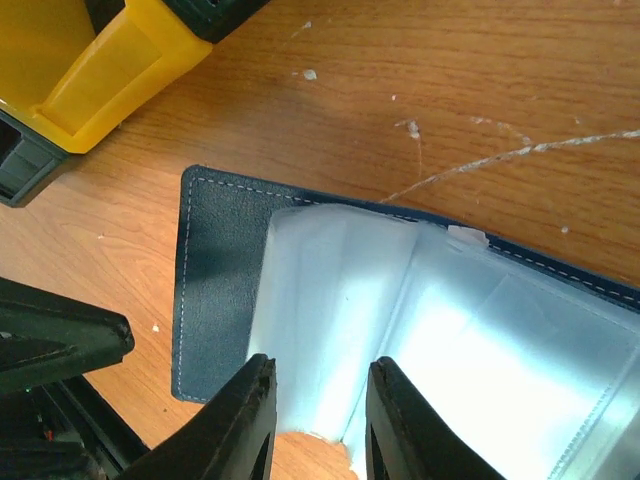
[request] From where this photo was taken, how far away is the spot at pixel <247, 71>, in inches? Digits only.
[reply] 6.7
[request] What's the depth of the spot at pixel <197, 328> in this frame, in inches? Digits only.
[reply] 5.6
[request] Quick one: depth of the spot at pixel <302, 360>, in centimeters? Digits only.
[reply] 12.9
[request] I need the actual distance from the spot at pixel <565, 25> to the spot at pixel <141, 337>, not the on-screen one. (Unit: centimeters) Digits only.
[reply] 27.1
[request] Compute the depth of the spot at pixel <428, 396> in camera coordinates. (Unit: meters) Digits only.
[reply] 0.127
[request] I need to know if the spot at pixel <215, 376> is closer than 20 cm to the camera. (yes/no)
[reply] yes
